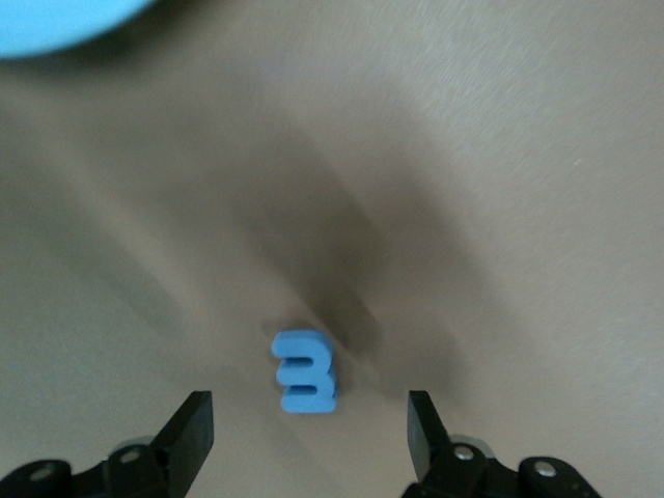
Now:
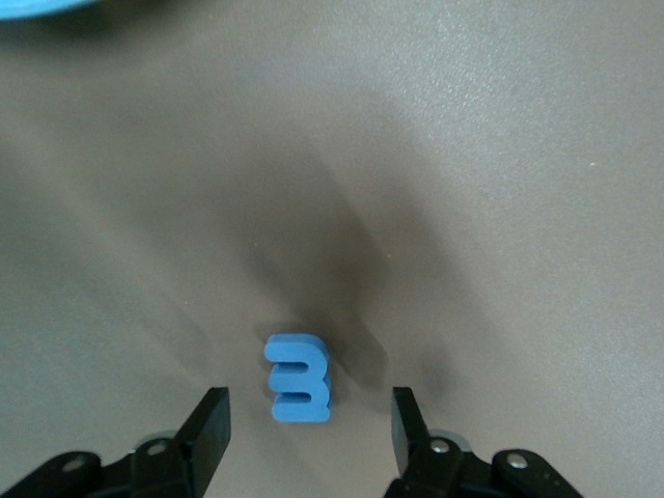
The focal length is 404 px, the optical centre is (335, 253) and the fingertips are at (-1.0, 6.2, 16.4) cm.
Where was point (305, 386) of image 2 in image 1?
[311, 379]
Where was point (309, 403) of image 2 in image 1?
[316, 395]
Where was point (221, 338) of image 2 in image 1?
[231, 336]
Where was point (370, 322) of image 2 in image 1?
[378, 312]
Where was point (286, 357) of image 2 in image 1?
[293, 352]
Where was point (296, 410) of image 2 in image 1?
[303, 402]
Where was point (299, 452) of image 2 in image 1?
[308, 442]
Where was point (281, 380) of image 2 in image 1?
[288, 374]
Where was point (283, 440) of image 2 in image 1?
[293, 430]
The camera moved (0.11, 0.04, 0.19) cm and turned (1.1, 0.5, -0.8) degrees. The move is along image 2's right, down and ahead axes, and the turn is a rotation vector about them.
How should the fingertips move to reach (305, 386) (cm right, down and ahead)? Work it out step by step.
Same point in image 1: (311, 379)
Lens distortion: small
Without the rotation = (311, 379) rotated by (-1.1, -0.5, 0.8) degrees = (305, 387)
Shift in y = 387 - 386 = 1 px, too small to triangulate
Depth by eye ≈ 15.6 cm
Right of the camera = (x - centre x) · depth / focal length = (305 - 335) · 15.6 / 404 = -1.2 cm
Down from the camera = (y - centre y) · depth / focal length = (386 - 253) · 15.6 / 404 = 5.1 cm
Offset = (right, down, depth) - fingertips = (-1.2, 5.1, 15.6) - (-1.0, 6.2, 16.4) = (-0.2, -1.1, -0.8) cm
Between the fingers? maybe
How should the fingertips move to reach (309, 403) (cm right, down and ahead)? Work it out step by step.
Same point in image 1: (316, 395)
Lens distortion: small
Without the rotation = (316, 395) rotated by (-1.1, -0.5, 0.8) degrees = (310, 404)
Shift in x = 310 - 309 = 1 px, too small to triangulate
Depth by eye ≈ 15.8 cm
Right of the camera = (x - centre x) · depth / focal length = (309 - 335) · 15.8 / 404 = -1.0 cm
Down from the camera = (y - centre y) · depth / focal length = (403 - 253) · 15.8 / 404 = 5.9 cm
Offset = (right, down, depth) - fingertips = (-1.0, 5.9, 15.8) - (-1.0, 6.2, 16.4) = (0.0, -0.3, -0.6) cm
Between the fingers? yes
